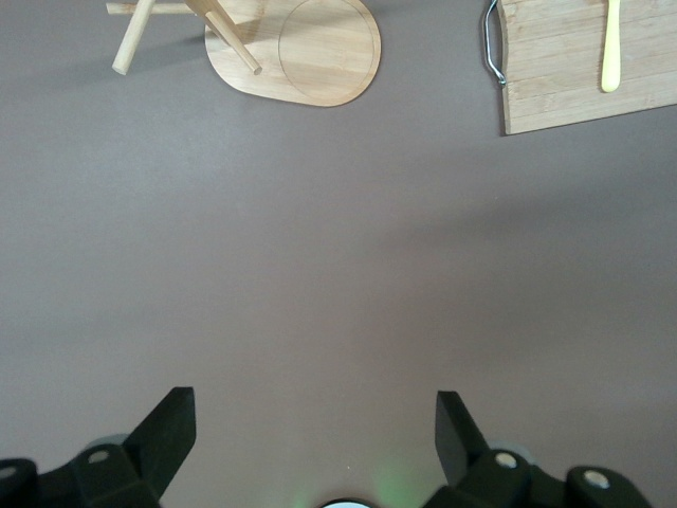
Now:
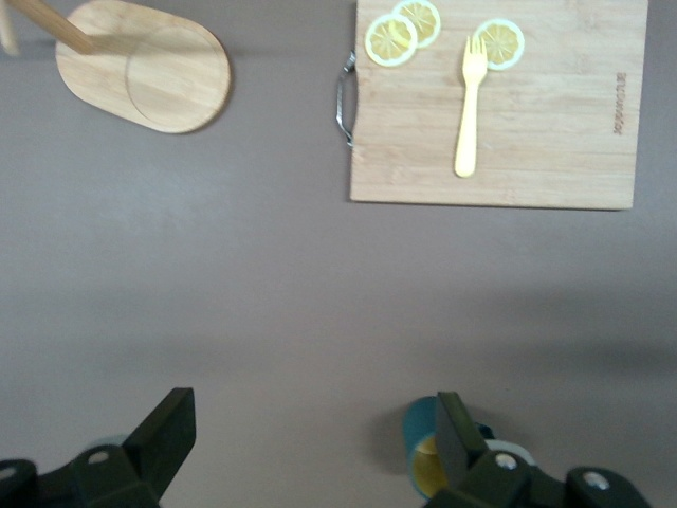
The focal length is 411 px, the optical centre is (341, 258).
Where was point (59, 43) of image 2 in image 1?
[209, 38]
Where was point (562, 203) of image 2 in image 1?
out of view
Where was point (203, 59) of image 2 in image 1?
[351, 26]
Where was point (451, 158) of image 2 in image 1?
[596, 76]
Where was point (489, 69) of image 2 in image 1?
out of view
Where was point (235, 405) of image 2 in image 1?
[429, 329]
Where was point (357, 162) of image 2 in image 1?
[512, 98]
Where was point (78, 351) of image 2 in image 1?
[287, 318]
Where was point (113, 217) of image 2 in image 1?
[293, 196]
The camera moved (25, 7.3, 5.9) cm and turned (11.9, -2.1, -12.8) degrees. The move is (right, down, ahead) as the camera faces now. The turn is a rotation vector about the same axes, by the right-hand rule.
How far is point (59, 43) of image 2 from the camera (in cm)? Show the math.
Match in image 1: (209, 38)
Lens distortion: small
Corrected for the turn = (209, 38) rotated by (-11.9, 2.1, 12.8) degrees = (274, 120)
Shift in x = 274 - 59 = 215 px
Pixels from centre = 274 - 341 = -67 px
Depth = (focal length * move right - pixels from centre * move ahead) / shift = (411 * 25 - (-67) * 5.9) / 215 = (10275 - (-395.3)) / 215 = 10670.3 / 215 = 49.6 cm
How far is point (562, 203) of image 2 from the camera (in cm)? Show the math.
Match in image 1: out of view, so can't triangulate
Depth by eye ≈ 47.8 cm
